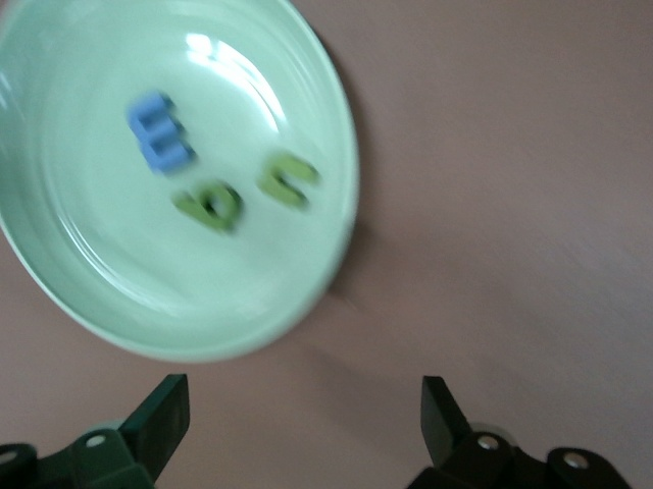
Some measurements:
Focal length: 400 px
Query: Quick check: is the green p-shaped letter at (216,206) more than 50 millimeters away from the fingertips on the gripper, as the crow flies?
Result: Yes
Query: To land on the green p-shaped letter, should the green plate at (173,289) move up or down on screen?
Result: Up
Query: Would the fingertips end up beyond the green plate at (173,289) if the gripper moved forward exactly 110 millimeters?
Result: Yes
